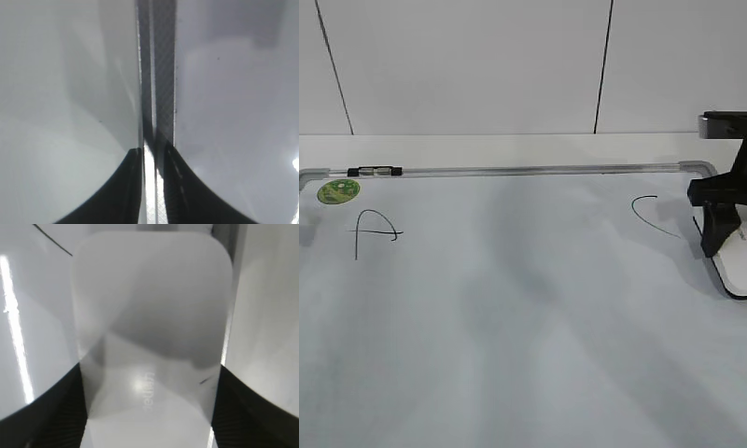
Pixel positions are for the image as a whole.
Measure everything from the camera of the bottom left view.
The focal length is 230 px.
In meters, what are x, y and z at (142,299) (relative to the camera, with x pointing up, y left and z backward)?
(0.012, 0.003, -0.096)

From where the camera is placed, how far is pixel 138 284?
0.094 meters

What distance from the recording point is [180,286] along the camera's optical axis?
93 millimetres

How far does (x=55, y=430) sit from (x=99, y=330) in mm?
43

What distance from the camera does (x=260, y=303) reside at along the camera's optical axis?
0.481ft

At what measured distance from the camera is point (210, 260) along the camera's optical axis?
0.088m

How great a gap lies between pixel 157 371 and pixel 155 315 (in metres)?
0.028

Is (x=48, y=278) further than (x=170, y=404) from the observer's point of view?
Yes

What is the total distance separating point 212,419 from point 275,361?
8.5 cm

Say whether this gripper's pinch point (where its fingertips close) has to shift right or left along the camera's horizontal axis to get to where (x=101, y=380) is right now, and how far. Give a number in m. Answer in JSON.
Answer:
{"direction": "left", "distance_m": 0.023}

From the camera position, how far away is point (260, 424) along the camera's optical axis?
0.067 metres

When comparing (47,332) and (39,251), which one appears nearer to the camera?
(39,251)

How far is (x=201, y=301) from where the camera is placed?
0.094m

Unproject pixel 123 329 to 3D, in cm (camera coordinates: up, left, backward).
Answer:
(-0.1, 1.2, -10.1)

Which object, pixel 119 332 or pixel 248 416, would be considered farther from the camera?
pixel 119 332

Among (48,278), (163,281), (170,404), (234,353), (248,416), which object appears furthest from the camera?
(234,353)

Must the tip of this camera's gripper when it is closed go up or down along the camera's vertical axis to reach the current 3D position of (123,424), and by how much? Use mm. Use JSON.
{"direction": "down", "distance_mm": 27}

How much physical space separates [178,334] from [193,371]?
0.020 m

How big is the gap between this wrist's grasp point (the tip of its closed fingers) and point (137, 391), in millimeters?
11

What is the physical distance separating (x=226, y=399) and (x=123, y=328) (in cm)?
5.1

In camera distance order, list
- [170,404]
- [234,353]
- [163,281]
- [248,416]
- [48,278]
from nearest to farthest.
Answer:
[248,416]
[163,281]
[170,404]
[48,278]
[234,353]

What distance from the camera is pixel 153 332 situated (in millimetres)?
100

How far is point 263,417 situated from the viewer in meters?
0.070

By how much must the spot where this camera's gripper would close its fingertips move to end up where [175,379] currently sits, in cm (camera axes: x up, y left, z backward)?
(0.1, -1.3, 1.2)

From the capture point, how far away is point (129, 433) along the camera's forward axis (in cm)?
12.6

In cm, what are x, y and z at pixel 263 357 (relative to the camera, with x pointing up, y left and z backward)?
(-2.1, -7.9, -16.3)
